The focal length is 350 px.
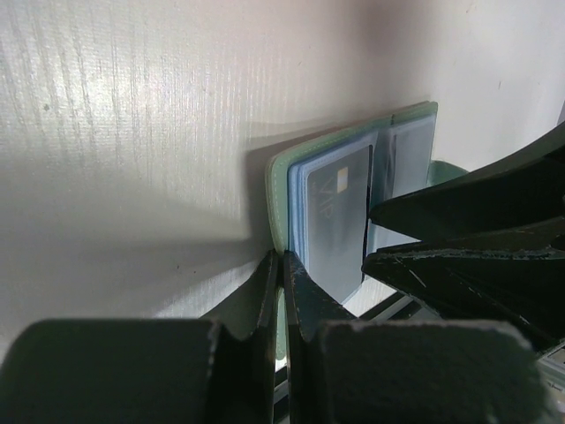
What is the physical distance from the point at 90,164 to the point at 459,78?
0.249 metres

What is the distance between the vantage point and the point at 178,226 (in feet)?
0.381

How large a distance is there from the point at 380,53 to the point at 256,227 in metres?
0.107

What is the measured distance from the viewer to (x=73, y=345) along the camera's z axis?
32 mm

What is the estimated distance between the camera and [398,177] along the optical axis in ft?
0.679

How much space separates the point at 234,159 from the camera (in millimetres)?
124

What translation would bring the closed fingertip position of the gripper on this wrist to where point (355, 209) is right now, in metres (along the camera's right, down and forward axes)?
(0.038, -0.021, 0.030)

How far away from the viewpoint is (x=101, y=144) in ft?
0.300

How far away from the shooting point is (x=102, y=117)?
89mm

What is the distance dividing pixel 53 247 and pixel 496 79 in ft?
1.143

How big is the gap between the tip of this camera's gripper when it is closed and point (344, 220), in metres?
0.042

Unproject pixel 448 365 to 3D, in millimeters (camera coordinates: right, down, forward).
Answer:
(14, 13, 30)

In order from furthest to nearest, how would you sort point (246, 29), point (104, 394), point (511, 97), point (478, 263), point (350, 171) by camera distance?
point (511, 97), point (350, 171), point (478, 263), point (246, 29), point (104, 394)

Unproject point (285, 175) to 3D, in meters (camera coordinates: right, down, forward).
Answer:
(0.000, -0.016, 0.134)

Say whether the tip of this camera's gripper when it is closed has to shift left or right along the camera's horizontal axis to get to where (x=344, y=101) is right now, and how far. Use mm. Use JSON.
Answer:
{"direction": "right", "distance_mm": 29}

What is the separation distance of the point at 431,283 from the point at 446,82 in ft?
0.490

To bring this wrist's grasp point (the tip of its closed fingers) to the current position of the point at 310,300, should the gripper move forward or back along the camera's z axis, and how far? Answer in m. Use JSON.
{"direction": "back", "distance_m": 0.060}

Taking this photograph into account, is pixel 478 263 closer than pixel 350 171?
Yes

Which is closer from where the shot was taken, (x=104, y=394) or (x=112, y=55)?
(x=104, y=394)

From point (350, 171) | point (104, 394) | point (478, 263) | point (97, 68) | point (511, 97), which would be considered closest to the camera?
point (104, 394)

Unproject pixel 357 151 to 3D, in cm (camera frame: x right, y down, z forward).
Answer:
(3.4, -3.1, 16.4)

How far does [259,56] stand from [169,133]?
0.141 feet

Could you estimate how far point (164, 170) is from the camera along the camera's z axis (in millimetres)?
107

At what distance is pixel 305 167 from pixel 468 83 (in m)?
0.195

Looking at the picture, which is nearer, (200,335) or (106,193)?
(200,335)

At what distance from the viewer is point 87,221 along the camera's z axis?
3.72 inches

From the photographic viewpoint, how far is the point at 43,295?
0.092 metres
